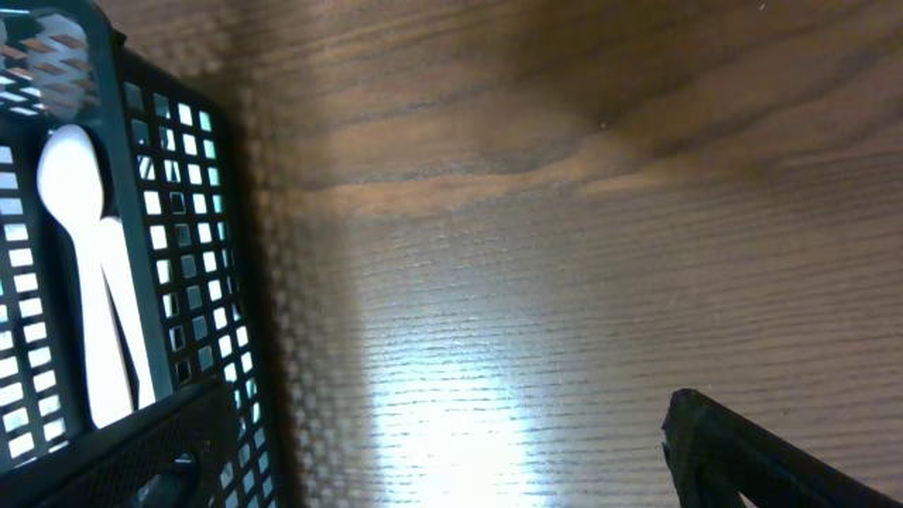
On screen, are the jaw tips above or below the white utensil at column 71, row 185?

below

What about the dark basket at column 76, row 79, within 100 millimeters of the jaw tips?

no

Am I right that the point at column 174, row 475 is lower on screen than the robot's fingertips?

yes

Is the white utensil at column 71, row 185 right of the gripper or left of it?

left

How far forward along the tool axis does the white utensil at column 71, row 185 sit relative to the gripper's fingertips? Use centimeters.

15

